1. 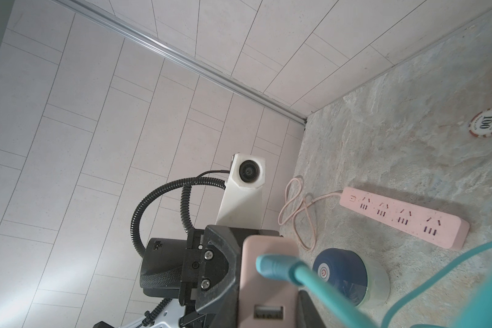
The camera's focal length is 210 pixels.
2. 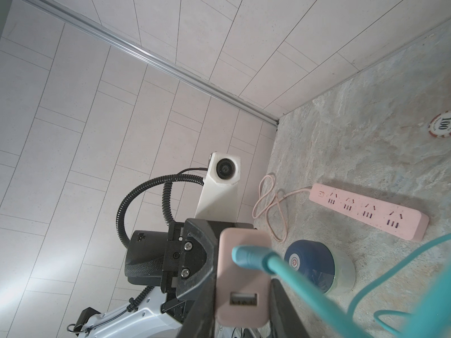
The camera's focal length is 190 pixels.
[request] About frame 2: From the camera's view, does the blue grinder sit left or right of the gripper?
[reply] right
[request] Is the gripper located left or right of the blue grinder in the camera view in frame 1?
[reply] left
